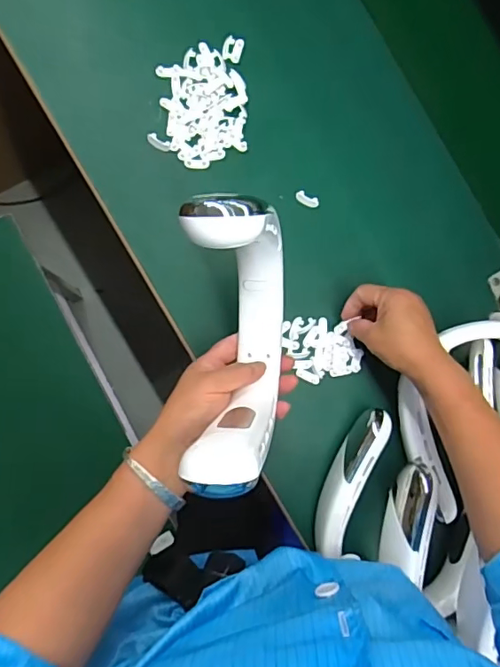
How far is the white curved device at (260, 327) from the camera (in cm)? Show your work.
Endpoints: (231, 194), (231, 497)
Actual span ≈ 23.0 cm
Span in the image = 497 − 194 = 303 px
Focal length ≈ 520 px
Depth = focal length × actual span / span in the image = 520 × 23.0 / 303 = 39.5 cm
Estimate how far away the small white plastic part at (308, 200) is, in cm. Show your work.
Endpoints: (295, 193), (319, 206)
Actual span ≈ 3.1 cm
Span in the image = √((319 − 295)² + (206 − 193)²) = 27 px
Depth = focal length × actual span / span in the image = 520 × 3.1 / 27 = 59.7 cm
